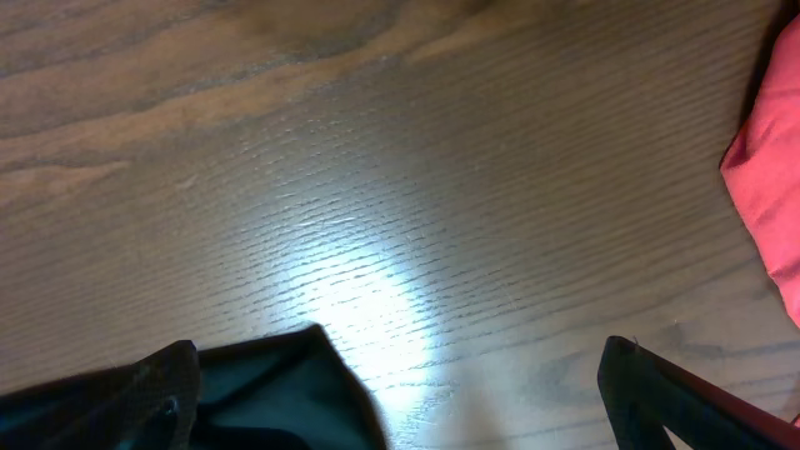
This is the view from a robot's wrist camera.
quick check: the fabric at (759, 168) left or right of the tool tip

right

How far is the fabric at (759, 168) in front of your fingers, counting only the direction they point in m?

approximately 0.118 m

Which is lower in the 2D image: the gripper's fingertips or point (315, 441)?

point (315, 441)

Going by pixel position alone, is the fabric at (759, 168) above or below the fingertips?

above

